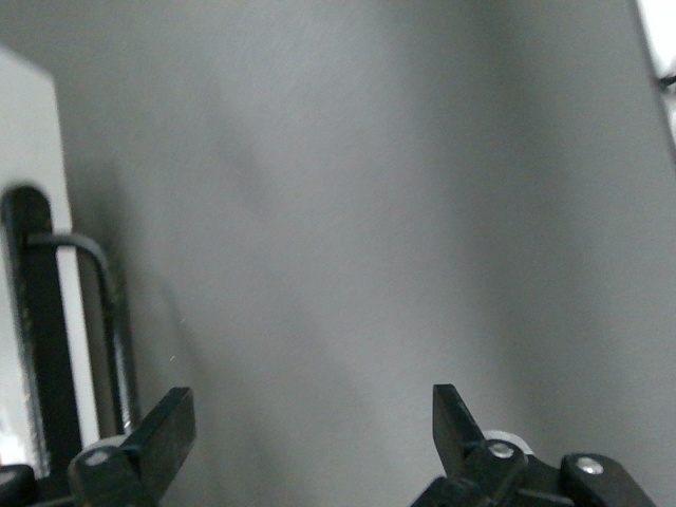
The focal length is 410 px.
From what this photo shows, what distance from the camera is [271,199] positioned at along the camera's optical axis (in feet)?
1.06

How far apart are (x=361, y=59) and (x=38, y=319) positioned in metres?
0.27

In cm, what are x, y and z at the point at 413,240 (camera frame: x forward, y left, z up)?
(33.8, -6.0, 1.5)

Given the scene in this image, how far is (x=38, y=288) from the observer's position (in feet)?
0.59

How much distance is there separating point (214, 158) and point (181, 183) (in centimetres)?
3.2

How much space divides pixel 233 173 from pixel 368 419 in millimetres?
233

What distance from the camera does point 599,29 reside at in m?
0.33

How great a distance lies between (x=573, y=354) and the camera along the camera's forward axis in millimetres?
366

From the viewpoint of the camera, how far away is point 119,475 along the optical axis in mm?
96

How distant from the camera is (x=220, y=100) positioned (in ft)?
1.02

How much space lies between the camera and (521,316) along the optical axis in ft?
1.17

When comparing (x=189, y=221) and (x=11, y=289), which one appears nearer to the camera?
(x=11, y=289)

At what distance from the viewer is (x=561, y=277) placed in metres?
0.35

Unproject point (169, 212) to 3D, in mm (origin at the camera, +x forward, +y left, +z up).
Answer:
(315, 133, 35)

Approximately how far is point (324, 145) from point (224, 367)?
19.6 centimetres

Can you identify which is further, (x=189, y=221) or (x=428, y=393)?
(x=428, y=393)

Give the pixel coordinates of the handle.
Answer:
[110,318]

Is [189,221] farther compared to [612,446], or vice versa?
[612,446]
